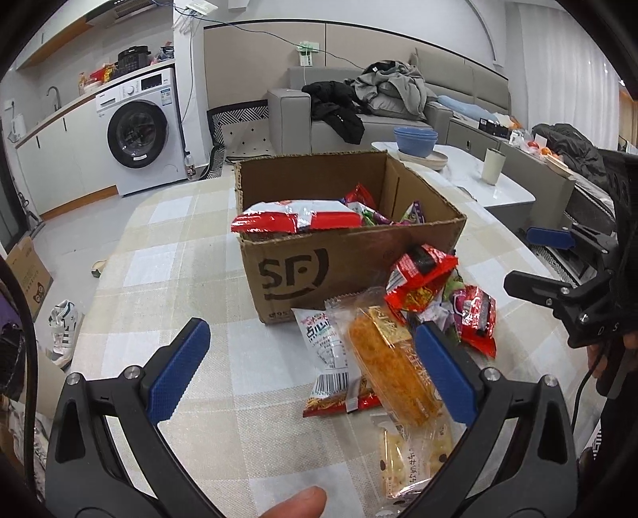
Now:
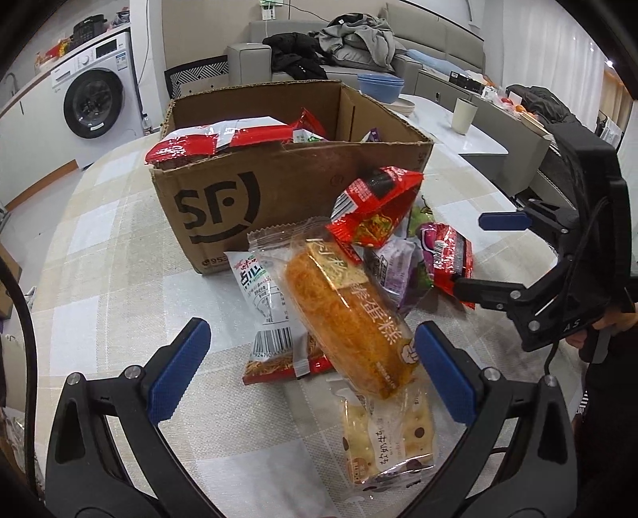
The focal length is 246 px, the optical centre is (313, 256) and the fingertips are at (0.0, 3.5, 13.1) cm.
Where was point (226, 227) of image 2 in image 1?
[296, 289]
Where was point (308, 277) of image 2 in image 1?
[368, 335]
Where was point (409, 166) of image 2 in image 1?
[445, 239]
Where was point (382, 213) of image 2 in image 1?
[425, 286]
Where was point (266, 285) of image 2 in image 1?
[330, 339]
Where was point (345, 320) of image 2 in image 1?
[394, 367]
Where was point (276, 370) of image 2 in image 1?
[332, 405]
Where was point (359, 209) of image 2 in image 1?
[407, 283]
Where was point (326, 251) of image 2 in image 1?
[383, 316]
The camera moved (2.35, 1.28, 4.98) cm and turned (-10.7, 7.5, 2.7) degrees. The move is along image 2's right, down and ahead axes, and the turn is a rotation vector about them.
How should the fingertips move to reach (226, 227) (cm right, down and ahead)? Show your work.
Match in image 1: (296, 289)
Lens distortion: too large to triangulate
Estimated depth: about 19.5 cm
Right of the camera: about -7.3 cm
Down from the camera: about -2.5 cm
From the fingertips = (right, down, depth) - fingertips = (-7.3, -2.5, 19.5) - (0.0, 3.5, 13.1) = (-7.3, -6.0, 6.4) cm
Between the fingers? no
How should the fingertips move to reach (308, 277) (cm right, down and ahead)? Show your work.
Match in image 1: (368, 335)
Lens distortion: too large to triangulate
Estimated depth: about 13.9 cm
Right of the camera = (x - centre x) * depth / focal length = (308 - 313) * 13.9 / 246 = -0.3 cm
Down from the camera = (y - centre y) * depth / focal length = (277 - 256) * 13.9 / 246 = 1.2 cm
From the fingertips = (right, down, depth) - fingertips = (-0.3, 1.2, 13.9) - (0.0, 3.5, 13.1) = (-0.3, -2.3, 0.8) cm
Between the fingers? no
